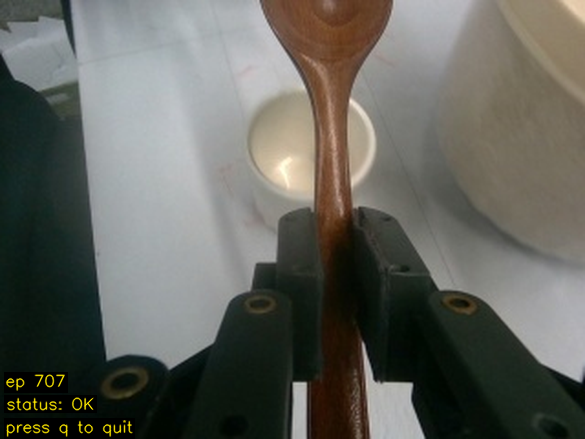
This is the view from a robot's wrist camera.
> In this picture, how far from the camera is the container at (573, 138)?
144 mm
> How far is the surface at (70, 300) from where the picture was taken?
304 mm
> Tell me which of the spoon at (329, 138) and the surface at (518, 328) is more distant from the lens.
The surface at (518, 328)
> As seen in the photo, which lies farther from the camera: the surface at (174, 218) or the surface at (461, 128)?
The surface at (174, 218)
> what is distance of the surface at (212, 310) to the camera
227 mm
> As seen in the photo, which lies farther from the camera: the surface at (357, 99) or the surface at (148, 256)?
The surface at (357, 99)
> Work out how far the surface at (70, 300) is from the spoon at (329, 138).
279 mm
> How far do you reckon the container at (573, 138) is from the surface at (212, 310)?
189 mm
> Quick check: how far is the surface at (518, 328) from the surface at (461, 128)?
117 mm
